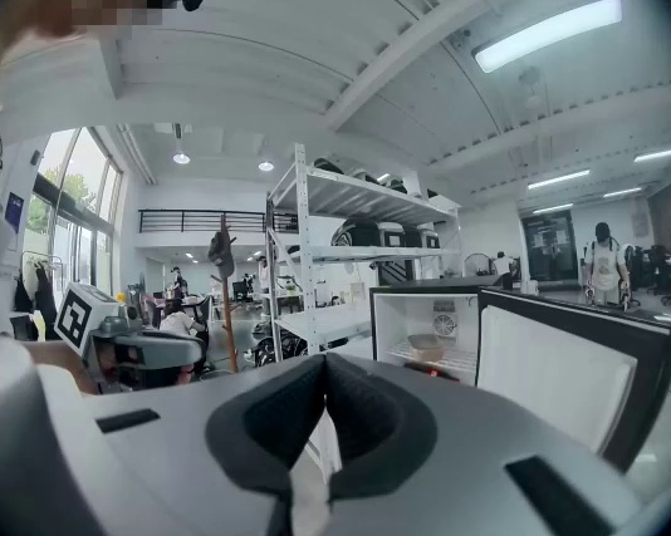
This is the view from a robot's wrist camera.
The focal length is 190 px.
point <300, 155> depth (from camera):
877 mm.
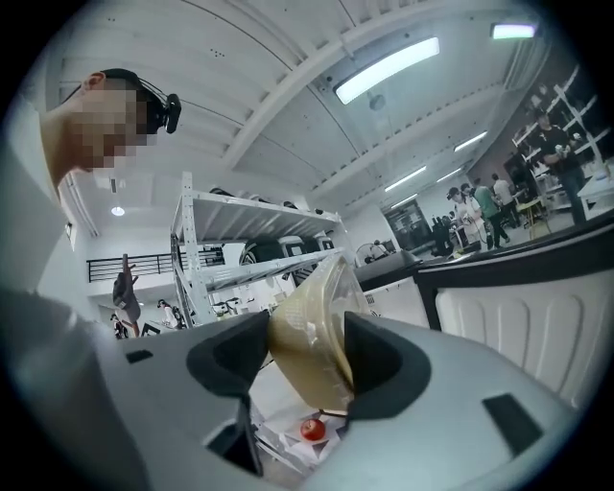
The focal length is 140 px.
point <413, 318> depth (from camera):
377 mm.
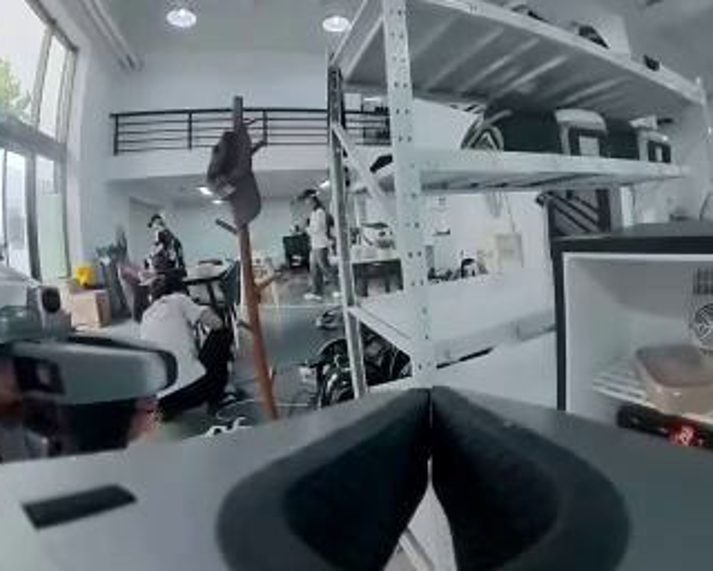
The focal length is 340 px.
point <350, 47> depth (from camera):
943 mm.
